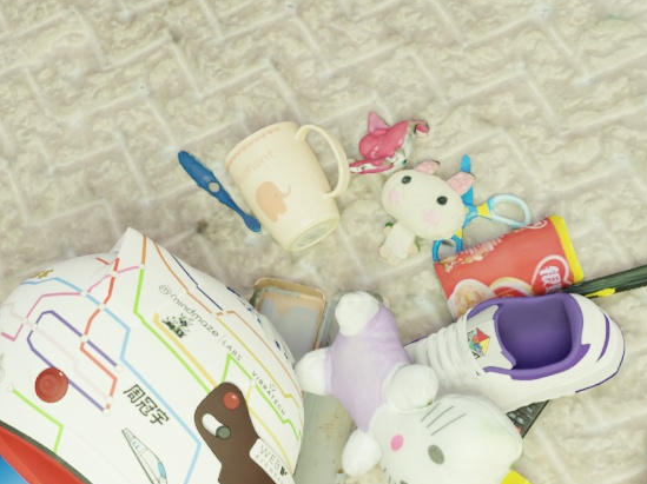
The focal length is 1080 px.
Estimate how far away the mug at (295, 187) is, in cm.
103.6
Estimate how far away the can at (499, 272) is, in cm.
98.3
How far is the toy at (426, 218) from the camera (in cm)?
102.0
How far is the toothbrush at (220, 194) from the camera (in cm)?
109.9
